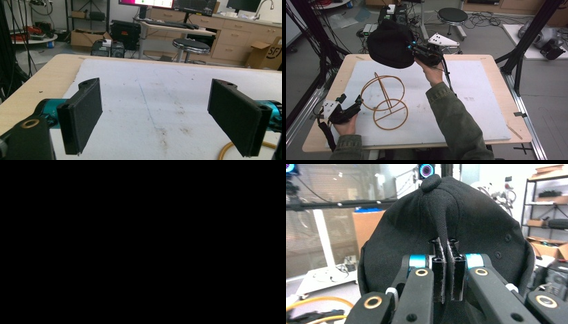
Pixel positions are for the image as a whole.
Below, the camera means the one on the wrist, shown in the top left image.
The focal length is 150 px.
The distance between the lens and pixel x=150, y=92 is 0.301 meters.
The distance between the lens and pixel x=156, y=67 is 0.427 meters.
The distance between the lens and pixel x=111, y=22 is 2.787 meters.
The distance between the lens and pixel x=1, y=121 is 0.212 meters.
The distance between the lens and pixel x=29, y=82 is 0.314 meters.
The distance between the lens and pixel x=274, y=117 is 0.071 meters.
